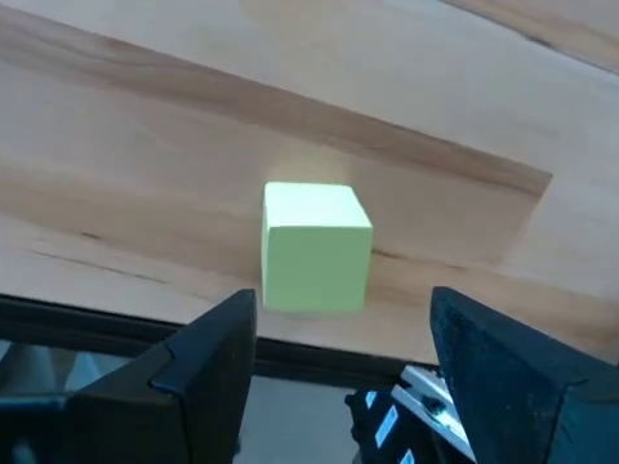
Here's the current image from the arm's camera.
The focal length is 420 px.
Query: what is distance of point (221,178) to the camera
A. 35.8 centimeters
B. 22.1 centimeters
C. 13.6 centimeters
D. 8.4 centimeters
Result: C
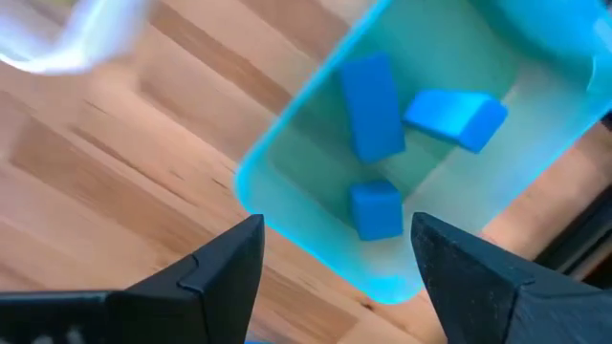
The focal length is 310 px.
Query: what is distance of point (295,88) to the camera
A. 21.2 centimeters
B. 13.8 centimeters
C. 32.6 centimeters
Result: A
